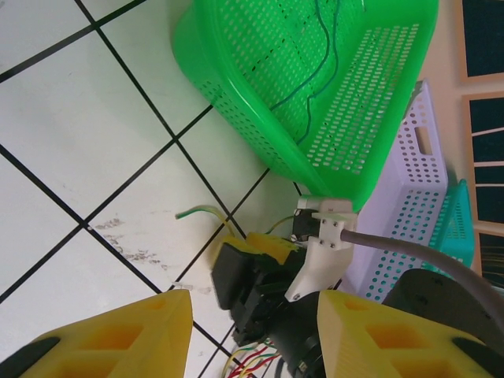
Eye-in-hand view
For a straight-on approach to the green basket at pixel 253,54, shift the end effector 0 millimeters left and 56 millimeters up.
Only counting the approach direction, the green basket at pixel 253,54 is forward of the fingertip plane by 278 millimeters.
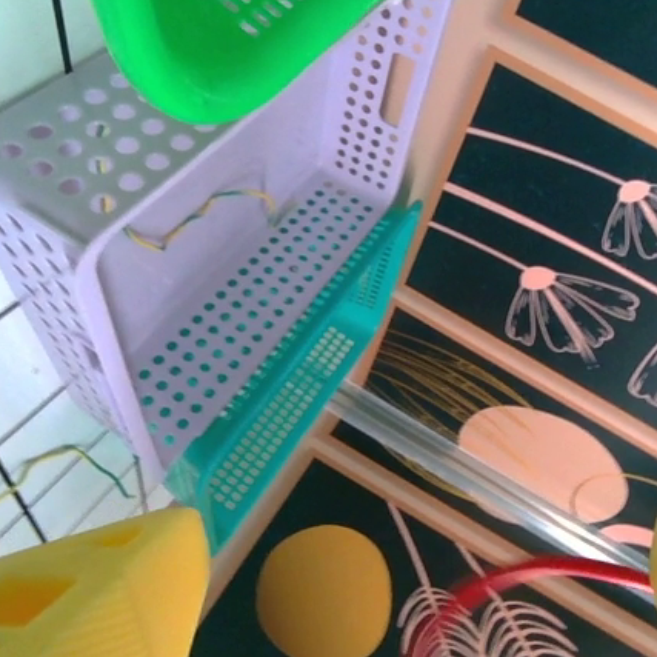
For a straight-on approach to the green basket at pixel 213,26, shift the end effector 79 millimeters left and 69 millimeters up.
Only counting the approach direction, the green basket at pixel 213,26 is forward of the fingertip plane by 177 millimeters.
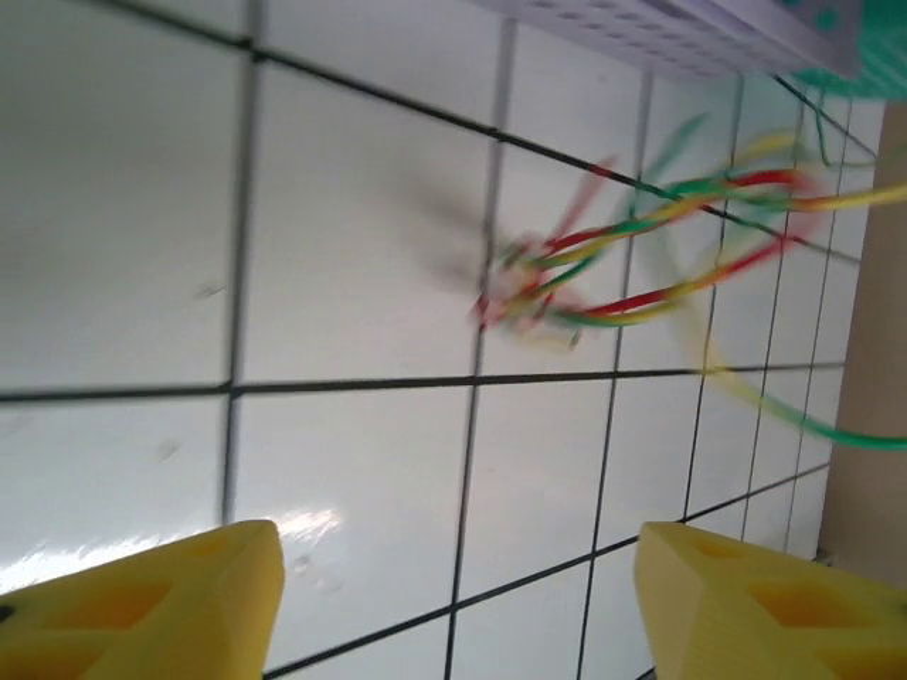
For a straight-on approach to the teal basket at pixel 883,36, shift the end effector 195 millimeters right and 85 millimeters up.
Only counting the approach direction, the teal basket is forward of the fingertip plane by 223 millimeters.
